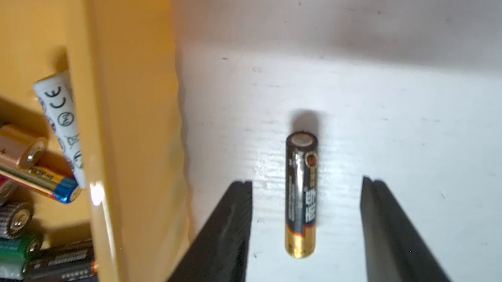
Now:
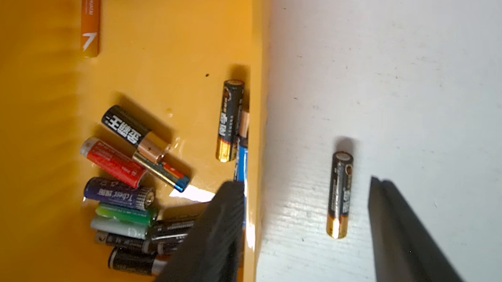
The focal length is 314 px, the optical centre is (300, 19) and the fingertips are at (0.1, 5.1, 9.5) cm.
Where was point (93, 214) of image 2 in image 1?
out of view
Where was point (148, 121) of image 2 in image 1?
[4, 110]
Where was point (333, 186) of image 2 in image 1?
[290, 185]
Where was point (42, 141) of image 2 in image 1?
out of view
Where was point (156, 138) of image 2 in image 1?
[16, 133]
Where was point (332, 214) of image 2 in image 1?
[291, 225]
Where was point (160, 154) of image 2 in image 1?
[23, 156]
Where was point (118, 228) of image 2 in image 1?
out of view
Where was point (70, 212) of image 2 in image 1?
out of view
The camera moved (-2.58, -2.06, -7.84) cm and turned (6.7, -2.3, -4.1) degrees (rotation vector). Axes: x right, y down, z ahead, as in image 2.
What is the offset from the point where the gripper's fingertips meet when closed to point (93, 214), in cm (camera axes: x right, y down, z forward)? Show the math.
In image 1: out of view, so can't triangulate
Estimated depth ≈ 23.1 cm
Right of the camera ≈ -15.3 cm
Down from the camera ≈ 13.4 cm
From the fingertips = (right, down, depth) − fingertips = (-15.3, 13.4, 23.1) − (0.1, 5.1, 9.5) = (-15.4, 8.3, 13.6) cm
Between the fingers? no
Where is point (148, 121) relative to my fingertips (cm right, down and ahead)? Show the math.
In image 1: (4, 110)
Lens distortion: small
Without the rotation = (4, 110) rotated by (-6.7, 2.3, 4.1) degrees = (10, 126)
Disparity in x = 10 − 148 = -138 px
Pixels from centre = 10 − 300 = -290 px
Depth = (focal length × move right − pixels from centre × move ahead) / disparity = (314 × (-2.58) − (-290) × (-7.84)) / (-138) = (-810.12 − 2273.6) / (-138) = -3083.72 / (-138) = 22.3 cm
Right of the camera ≈ -10.8 cm
Down from the camera ≈ 6.8 cm
From the fingertips = (right, down, depth) − fingertips = (-10.8, 6.8, 22.3) − (0.1, 5.1, 9.5) = (-10.9, 1.7, 12.8) cm
Between the fingers? no
